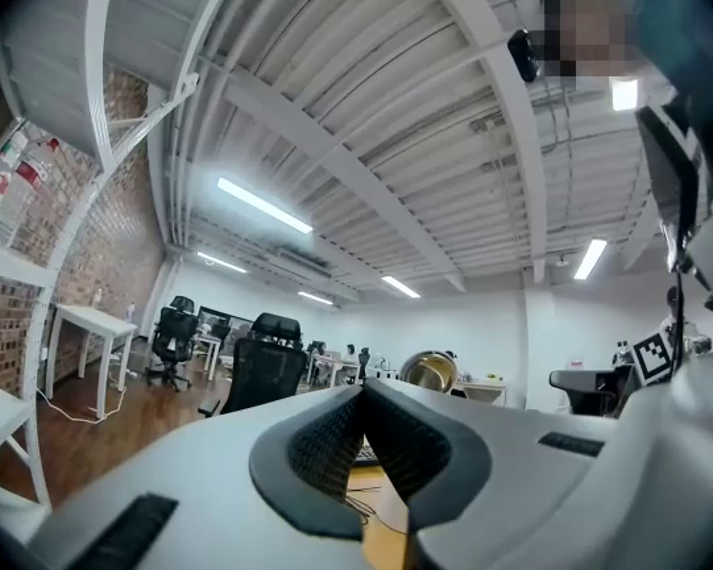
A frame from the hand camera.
What's the depth of the lid at column 427, row 373 in this frame (feet)?
1.3

Determine whether the spot at column 521, row 336 is located at a distance greater than 6 feet from the camera.
yep

The spot at column 305, row 291 or the spot at column 236, row 249, farther from camera?
spot at column 305, row 291

What depth does the camera see the spot at column 293, row 191 at (feet)?
8.0

Estimate the camera's range to the spot at column 222, row 257. Answer in feet.
12.7

Estimate the camera's range to the spot at column 202, row 170. Answer in feet.
6.8

Looking at this photo, what's the depth of the spot at column 244, row 257 (feet)?
13.0

